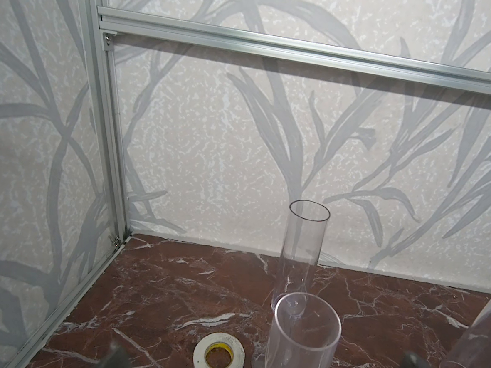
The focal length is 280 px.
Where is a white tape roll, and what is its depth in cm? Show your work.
Location: (218, 340)
Edge pixels: (193, 358), (244, 358)
Size in the image = 244 − 193 = 51 px
Actual size ≈ 7.3 cm
Depth = focal length × actual size ÷ size in the image = 280 × 7.3 ÷ 51 = 40.1 cm
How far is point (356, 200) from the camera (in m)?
0.603
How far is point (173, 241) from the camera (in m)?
0.624
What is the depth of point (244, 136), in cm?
55.9
